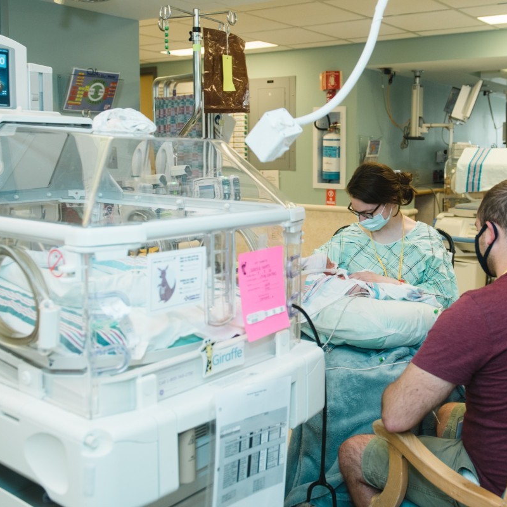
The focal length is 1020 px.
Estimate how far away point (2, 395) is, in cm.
235.3
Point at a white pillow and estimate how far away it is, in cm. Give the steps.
Position in the image: (374, 323)
Endpoints: (302, 326), (435, 321)
Size in pixels = sqrt((435 - 302)^2 + (326 - 321)^2) = 133 px
Real size: about 40.6 cm
Depth = focal length * real size / size in pixels = 1020 * 40.6 / 133 = 311.4 cm
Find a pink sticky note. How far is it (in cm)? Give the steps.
Position in the image: (263, 292)
Endpoints: (261, 250), (263, 336)
Size in pixels = sqrt((263 - 261)^2 + (336 - 250)^2) = 86 px
Real size: about 21.7 cm
Depth = focal length * real size / size in pixels = 1020 * 21.7 / 86 = 257.4 cm
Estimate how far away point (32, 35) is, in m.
4.469
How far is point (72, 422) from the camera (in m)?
2.242
